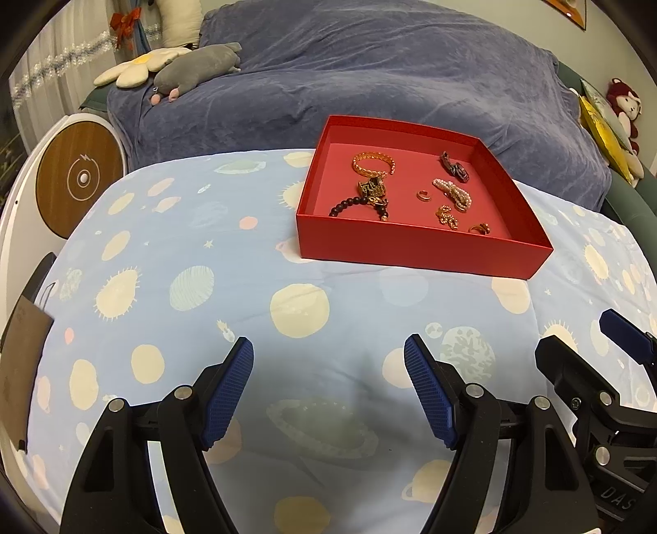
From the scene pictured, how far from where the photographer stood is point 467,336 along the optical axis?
0.592ft

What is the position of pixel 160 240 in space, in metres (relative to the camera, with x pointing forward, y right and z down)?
(0.240, -0.192, -0.040)

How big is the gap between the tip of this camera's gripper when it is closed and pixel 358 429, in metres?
0.068

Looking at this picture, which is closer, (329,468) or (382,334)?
(329,468)

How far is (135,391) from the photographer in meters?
0.145

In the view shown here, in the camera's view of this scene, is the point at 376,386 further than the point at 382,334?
No

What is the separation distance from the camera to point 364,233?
0.630ft

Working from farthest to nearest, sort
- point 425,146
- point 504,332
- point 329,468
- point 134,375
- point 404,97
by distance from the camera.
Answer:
point 404,97 → point 425,146 → point 504,332 → point 134,375 → point 329,468

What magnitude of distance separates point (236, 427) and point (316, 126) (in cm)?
80.5

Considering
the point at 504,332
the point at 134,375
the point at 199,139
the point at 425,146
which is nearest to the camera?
the point at 134,375

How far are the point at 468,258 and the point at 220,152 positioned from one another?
876 mm

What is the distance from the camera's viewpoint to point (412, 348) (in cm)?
10.9

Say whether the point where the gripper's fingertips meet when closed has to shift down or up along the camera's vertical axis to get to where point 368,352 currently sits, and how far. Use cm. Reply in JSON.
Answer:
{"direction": "down", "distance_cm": 2.0}

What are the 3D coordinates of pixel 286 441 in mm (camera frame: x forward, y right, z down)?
(137, -28, 106)

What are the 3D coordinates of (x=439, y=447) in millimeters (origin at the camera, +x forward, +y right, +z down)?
(132, 74, 115)

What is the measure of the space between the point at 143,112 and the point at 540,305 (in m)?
1.296

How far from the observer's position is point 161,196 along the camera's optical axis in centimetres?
29.2

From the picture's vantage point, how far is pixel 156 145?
733 millimetres

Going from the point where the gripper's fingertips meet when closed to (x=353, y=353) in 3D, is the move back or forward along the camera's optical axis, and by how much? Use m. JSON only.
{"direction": "forward", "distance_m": 0.045}

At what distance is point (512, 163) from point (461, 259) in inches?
31.26

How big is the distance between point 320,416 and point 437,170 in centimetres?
34.3

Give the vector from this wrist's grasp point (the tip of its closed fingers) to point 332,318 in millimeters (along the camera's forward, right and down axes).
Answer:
(60, 2, -3)

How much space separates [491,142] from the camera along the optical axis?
2.094ft

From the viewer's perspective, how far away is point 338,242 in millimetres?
202

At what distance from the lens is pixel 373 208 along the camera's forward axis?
0.267 m

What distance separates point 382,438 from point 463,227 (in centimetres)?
23.0
